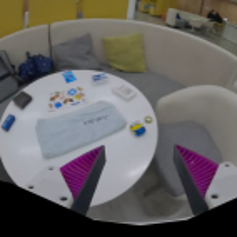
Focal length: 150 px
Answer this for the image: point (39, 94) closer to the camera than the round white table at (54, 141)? No.
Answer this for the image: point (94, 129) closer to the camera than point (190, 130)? Yes.
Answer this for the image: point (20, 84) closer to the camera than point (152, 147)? No.
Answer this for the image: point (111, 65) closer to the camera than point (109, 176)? No.
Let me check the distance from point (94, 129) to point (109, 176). Around 21.1 centimetres.
